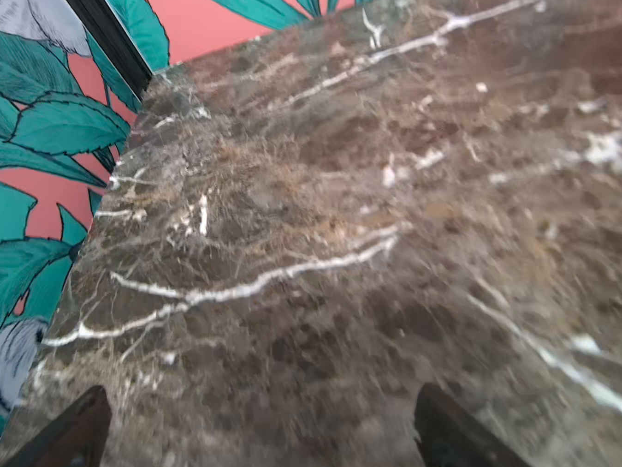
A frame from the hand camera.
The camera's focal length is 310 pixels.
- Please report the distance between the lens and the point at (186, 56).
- 16.6 inches
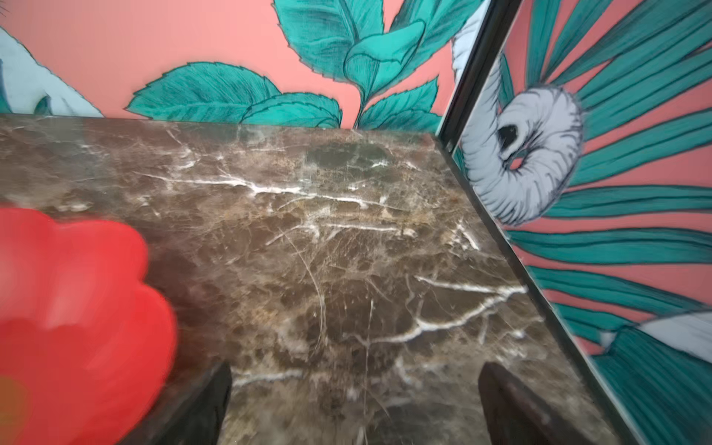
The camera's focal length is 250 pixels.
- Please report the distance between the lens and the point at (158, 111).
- 14.9 inches
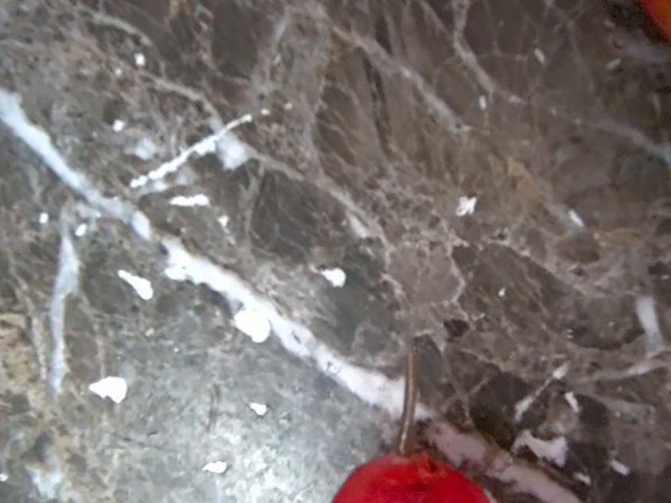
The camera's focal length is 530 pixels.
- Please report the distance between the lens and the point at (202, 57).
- 5.0 inches
